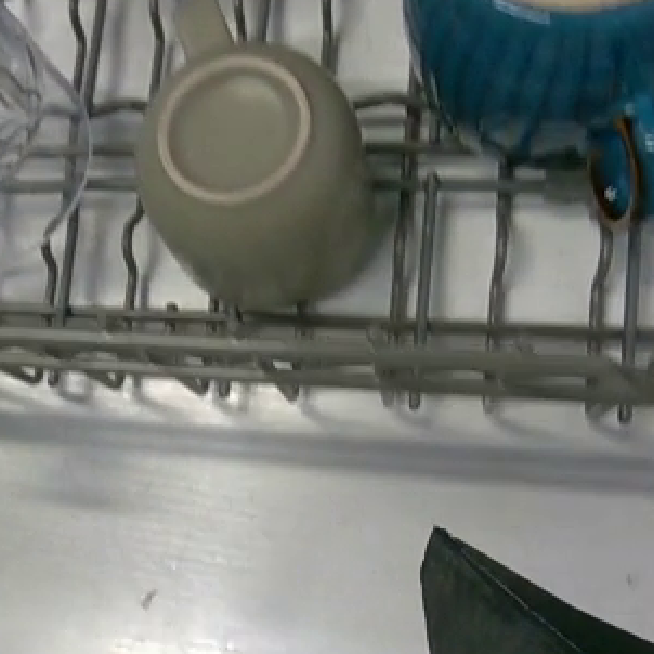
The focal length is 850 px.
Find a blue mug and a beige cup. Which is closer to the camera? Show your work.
Blue mug: at (572, 16), depth ≈ 19.0 cm
Beige cup: at (254, 165), depth ≈ 21.4 cm
Comparison: 19.0 < 21.4
Closer to the camera: blue mug
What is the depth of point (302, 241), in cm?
22.4
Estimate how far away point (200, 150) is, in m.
0.219
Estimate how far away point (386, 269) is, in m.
0.265
